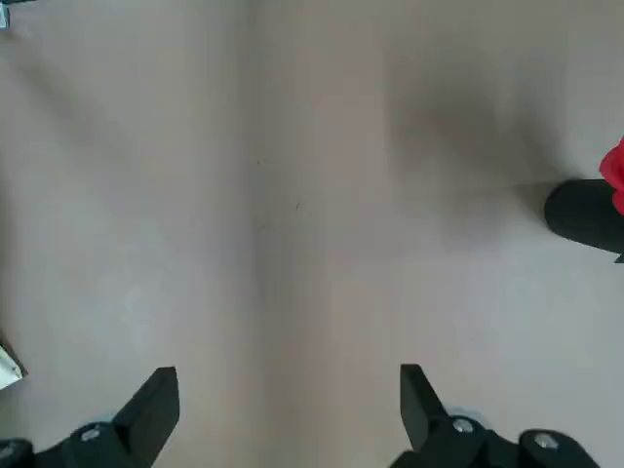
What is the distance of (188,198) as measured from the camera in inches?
25.97

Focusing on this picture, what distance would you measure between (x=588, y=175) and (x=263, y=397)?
2.175 feet

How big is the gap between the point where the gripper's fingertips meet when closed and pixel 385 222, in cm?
49.5

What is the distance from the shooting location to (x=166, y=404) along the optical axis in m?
0.129

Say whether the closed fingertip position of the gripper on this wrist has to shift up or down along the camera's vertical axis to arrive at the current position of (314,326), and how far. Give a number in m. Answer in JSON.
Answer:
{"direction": "down", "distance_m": 0.106}

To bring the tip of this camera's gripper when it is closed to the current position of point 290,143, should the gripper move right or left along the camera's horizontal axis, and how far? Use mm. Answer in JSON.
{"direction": "left", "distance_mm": 30}

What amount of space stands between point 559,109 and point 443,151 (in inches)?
7.11

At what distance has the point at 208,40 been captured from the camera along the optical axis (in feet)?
2.019

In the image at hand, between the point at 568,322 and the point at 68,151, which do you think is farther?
the point at 68,151

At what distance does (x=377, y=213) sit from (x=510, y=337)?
1.013 feet

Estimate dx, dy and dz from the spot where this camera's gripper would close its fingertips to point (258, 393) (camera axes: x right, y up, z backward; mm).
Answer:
(-93, -239, -545)

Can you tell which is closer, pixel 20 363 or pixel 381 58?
pixel 381 58

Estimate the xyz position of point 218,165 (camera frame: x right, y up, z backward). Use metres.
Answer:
(-0.161, 0.120, -0.645)

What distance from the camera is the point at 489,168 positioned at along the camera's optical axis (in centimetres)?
59.6

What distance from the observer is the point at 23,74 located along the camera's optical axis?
25.96 inches

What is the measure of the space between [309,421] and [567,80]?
0.712 metres

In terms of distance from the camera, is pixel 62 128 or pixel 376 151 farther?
pixel 62 128

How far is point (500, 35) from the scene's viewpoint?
1.856ft

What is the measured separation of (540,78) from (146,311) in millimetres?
770

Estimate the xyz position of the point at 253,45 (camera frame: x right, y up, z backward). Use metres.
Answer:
(-0.096, 0.309, -0.608)

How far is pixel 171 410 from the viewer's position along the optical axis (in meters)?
0.132

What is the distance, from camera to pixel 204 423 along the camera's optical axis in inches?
28.47

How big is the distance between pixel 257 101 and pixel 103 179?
31.3 centimetres

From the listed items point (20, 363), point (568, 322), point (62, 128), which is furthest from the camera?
point (20, 363)

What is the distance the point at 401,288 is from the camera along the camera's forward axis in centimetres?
64.1

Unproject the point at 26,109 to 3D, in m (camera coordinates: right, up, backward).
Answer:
(-0.511, 0.225, -0.669)

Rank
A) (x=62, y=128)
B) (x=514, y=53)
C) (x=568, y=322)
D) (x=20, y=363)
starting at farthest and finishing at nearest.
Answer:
(x=20, y=363) > (x=62, y=128) > (x=568, y=322) > (x=514, y=53)
